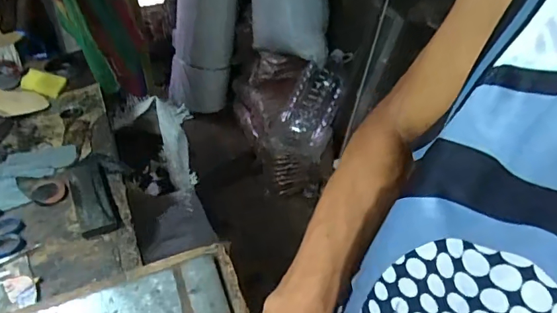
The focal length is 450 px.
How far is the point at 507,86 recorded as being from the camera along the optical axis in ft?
0.730

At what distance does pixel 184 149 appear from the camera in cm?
112.7

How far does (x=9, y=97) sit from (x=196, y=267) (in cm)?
64.0

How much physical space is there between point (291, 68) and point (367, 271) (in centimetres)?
167.0

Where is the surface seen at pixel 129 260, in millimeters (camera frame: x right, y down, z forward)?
(-207, 145, 621)

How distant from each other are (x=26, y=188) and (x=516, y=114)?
73.9 centimetres

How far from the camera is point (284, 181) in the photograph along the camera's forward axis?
181.3 centimetres

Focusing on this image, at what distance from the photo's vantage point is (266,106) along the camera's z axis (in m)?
1.915

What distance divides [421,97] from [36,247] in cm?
55.8

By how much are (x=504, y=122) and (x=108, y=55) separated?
939 mm

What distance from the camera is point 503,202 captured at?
0.713 feet

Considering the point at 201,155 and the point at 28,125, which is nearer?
the point at 28,125

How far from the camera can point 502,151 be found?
0.219 m

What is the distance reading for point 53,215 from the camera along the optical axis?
0.681m

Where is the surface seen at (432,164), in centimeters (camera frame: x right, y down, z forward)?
(8.4, 0.4, 25.5)

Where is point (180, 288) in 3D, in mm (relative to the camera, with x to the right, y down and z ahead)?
(-119, 160, 544)

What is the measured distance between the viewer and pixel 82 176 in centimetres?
73.2

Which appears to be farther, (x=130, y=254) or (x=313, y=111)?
(x=313, y=111)

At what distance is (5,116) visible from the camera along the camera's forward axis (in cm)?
87.1

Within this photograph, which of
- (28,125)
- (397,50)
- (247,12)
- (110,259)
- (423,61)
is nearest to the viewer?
(423,61)

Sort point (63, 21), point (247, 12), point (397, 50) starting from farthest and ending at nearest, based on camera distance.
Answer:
point (247, 12) → point (397, 50) → point (63, 21)

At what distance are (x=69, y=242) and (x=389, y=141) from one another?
18.89 inches
